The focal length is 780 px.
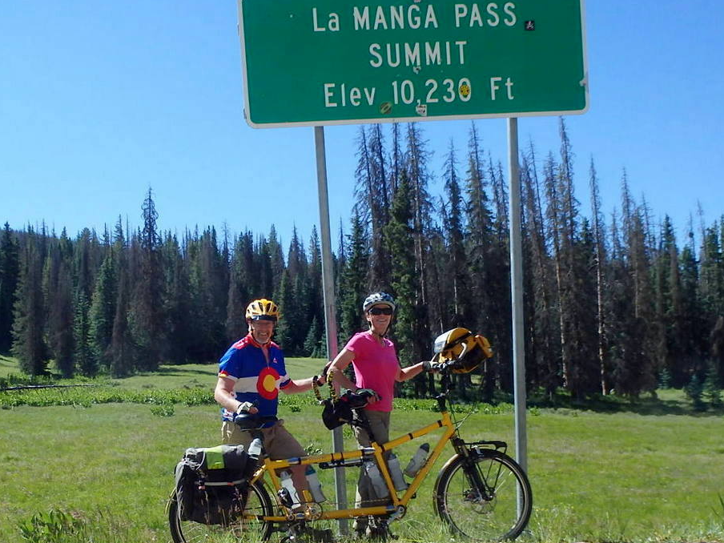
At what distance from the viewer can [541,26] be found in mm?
6238

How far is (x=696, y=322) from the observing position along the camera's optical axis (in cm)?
7508

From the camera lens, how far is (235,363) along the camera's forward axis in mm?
5889

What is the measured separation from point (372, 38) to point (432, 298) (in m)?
45.4

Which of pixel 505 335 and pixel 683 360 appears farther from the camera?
pixel 683 360

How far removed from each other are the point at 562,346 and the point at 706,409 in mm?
10230

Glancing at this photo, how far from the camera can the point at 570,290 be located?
179 feet

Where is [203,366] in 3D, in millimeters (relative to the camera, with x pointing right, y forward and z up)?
(-15366, 75265, -9175)

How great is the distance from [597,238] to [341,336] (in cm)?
2232

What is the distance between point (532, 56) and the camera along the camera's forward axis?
6237 millimetres

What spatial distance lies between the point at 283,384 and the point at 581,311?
5112cm

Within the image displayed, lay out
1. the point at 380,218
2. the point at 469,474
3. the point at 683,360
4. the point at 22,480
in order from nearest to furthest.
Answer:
1. the point at 469,474
2. the point at 22,480
3. the point at 380,218
4. the point at 683,360

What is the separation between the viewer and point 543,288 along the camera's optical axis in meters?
54.7

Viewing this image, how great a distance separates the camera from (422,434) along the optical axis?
6000 mm

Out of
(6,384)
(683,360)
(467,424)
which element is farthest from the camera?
(683,360)

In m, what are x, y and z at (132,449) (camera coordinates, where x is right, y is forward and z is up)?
(-7.23, 24.59, -5.62)

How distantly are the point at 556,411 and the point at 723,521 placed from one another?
44.5 m

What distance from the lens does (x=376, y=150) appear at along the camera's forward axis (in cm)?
4594

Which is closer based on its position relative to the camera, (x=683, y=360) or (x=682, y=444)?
(x=682, y=444)

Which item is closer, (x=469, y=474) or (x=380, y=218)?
(x=469, y=474)

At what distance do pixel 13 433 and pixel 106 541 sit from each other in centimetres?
2477

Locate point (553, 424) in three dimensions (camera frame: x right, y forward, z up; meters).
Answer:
(9.73, 39.44, -7.77)

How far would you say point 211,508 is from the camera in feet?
18.0
